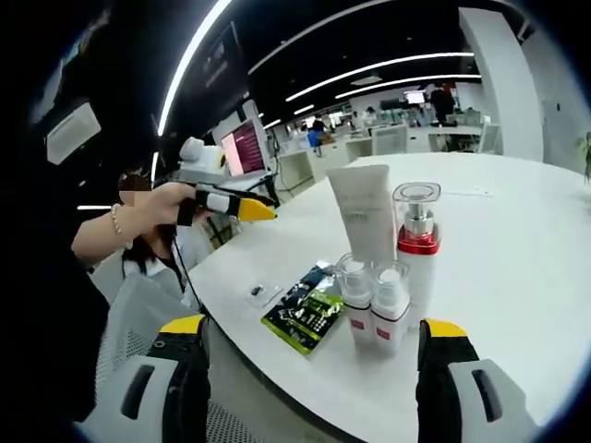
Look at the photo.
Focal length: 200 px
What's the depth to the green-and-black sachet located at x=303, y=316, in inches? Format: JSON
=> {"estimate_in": 10}
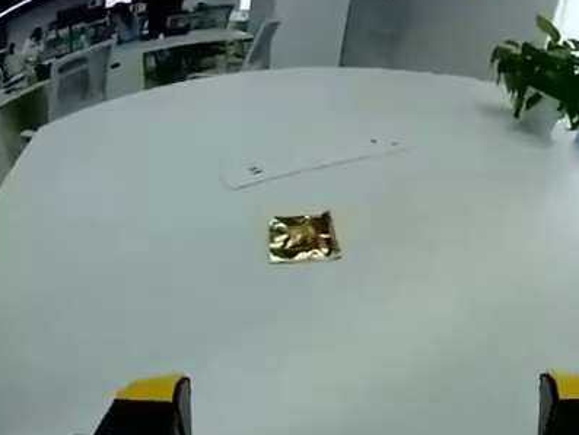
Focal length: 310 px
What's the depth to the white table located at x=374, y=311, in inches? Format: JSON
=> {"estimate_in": 9}
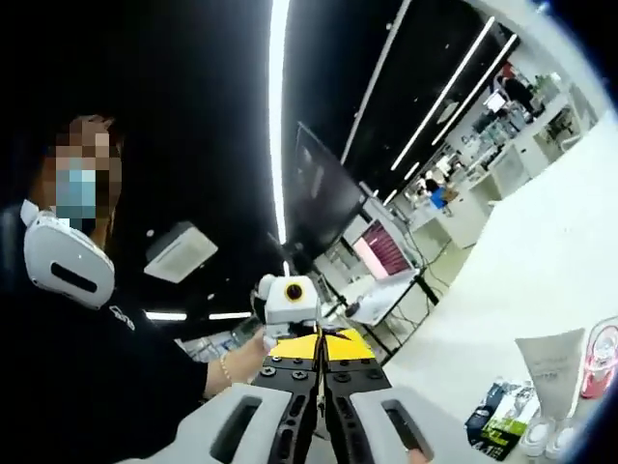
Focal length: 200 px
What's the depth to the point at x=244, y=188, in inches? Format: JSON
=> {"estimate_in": 107}
